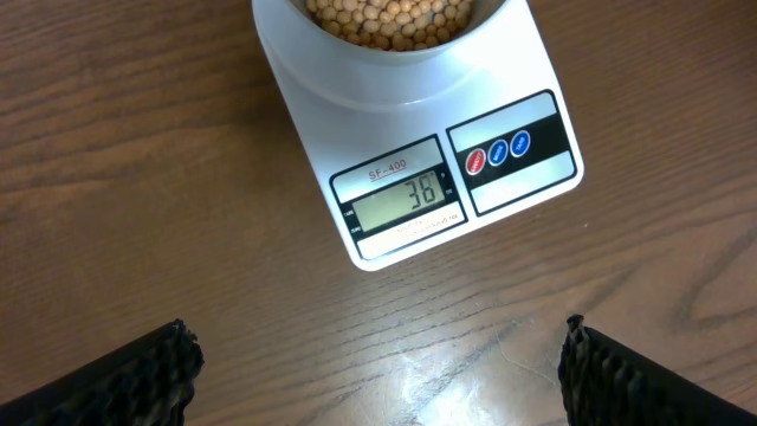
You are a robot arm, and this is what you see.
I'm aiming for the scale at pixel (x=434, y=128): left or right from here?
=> I'm going with right.
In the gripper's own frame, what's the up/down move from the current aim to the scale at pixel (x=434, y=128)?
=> I'd say 1.9 cm up.
